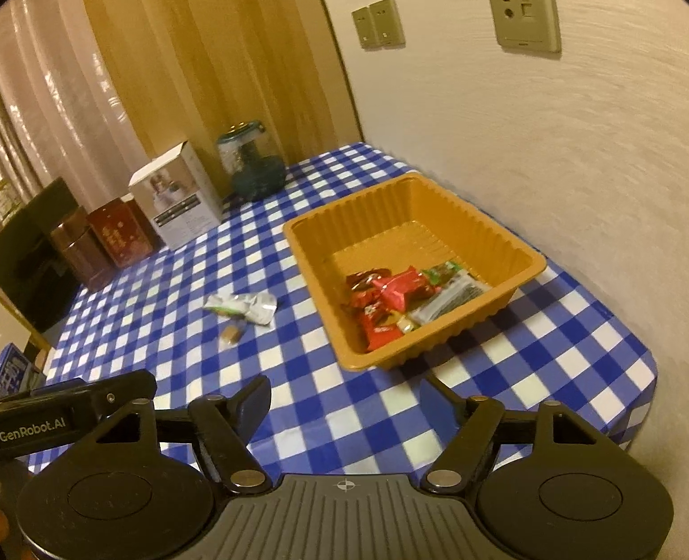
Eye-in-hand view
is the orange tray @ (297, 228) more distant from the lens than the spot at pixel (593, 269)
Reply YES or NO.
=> YES.
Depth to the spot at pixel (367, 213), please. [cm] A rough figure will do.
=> 47
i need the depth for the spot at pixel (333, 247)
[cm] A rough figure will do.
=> 47
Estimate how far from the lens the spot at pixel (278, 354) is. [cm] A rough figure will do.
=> 37
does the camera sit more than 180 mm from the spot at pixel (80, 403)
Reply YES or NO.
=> NO.
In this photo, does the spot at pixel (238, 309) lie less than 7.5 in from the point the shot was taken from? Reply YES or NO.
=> NO.
